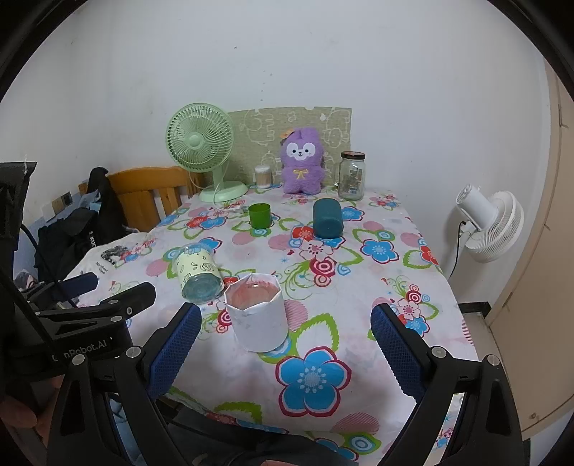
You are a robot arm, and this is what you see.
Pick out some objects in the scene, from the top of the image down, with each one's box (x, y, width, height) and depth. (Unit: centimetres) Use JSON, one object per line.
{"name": "green electric fan", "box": [166, 103, 82, 100], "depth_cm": 53.1}
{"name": "purple plush toy", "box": [281, 127, 44, 68], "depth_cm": 64.4}
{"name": "clear glass jar", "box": [338, 151, 28, 50], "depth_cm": 58.5}
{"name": "wooden chair", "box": [108, 167, 94, 65], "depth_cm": 85.7}
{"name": "green cup", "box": [248, 203, 24, 26], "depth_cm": 49.4}
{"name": "glass jar with label", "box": [172, 243, 52, 61], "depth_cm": 29.8}
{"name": "white paper-wrapped cup", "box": [225, 274, 63, 78], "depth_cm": 22.2}

